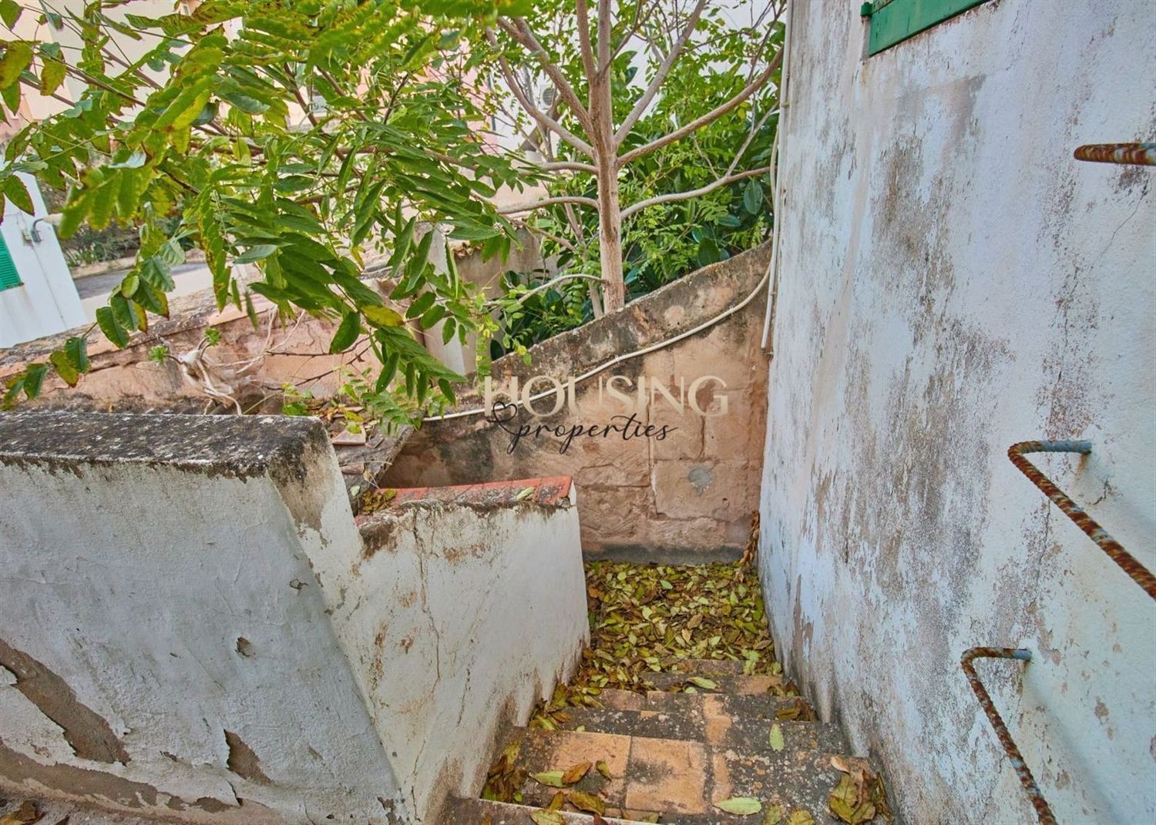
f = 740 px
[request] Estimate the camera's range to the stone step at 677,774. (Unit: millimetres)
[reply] 1747 mm
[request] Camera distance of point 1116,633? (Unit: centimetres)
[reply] 93.6 cm
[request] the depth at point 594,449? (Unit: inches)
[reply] 125.3 in
